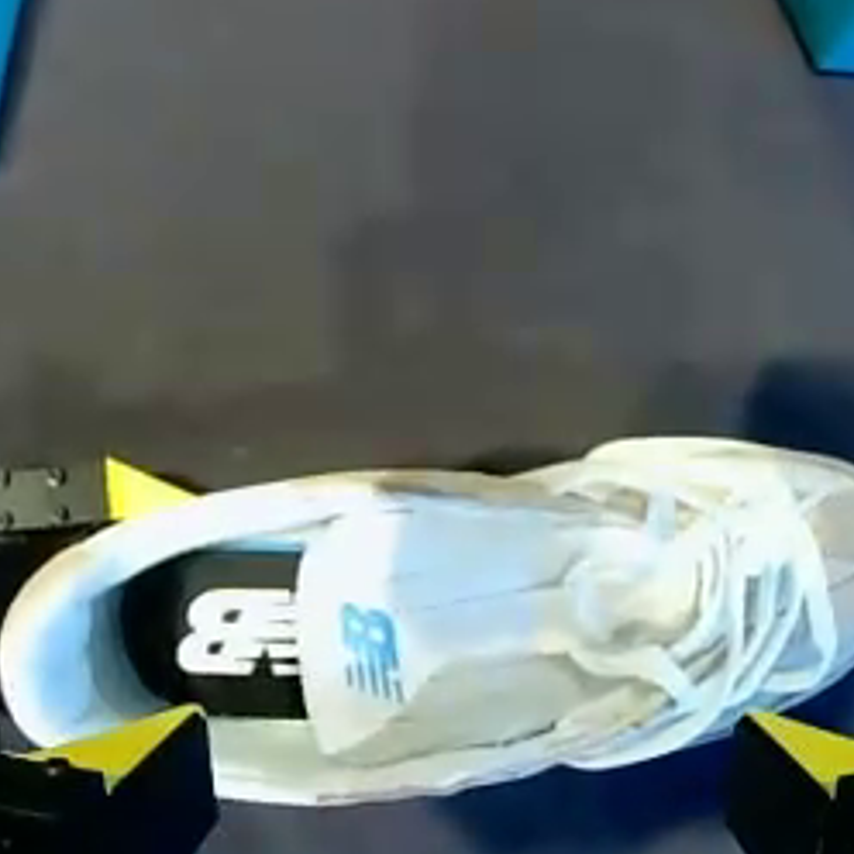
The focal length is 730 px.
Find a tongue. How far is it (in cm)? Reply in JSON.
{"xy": [432, 600], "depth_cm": 17.1}
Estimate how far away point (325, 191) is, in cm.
27.8
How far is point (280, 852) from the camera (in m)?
0.247
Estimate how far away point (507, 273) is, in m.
0.277
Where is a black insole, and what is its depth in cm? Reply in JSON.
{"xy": [208, 618], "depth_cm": 21.6}
